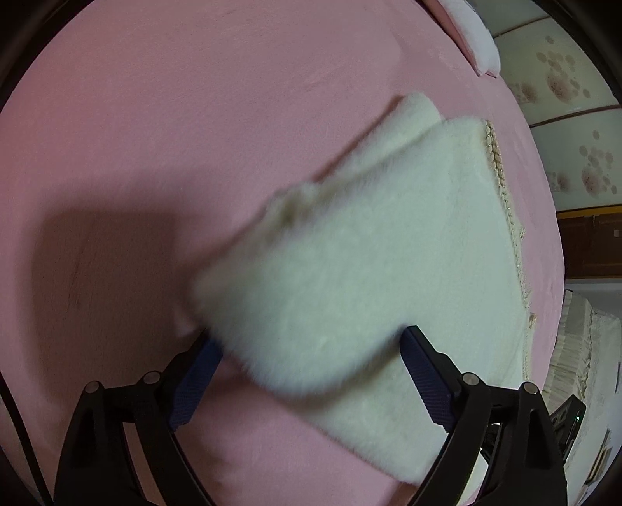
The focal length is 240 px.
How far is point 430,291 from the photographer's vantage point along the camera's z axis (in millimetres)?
138

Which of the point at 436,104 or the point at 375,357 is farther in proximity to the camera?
the point at 436,104

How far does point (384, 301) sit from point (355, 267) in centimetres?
2.5

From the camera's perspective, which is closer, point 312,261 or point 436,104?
point 312,261

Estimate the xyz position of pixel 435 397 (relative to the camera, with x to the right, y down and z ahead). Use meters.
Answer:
(0.047, 0.051, 0.074)

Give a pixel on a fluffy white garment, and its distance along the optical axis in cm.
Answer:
(373, 249), 11.7 cm

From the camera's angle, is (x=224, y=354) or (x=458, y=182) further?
(x=458, y=182)

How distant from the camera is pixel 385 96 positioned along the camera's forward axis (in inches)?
5.43

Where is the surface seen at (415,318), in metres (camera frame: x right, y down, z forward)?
(0.060, 0.031, 0.130)

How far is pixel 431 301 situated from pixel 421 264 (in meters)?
0.025

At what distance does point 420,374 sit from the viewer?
9.3cm

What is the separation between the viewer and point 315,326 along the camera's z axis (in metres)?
0.103

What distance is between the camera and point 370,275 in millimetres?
116

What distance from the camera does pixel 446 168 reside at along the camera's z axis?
0.499 ft

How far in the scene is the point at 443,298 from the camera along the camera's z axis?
0.144 metres

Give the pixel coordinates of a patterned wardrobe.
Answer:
(563, 97)

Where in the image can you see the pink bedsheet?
(175, 136)

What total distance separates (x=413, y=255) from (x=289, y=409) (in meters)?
0.106

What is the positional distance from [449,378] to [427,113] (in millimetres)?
190

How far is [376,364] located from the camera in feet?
0.384
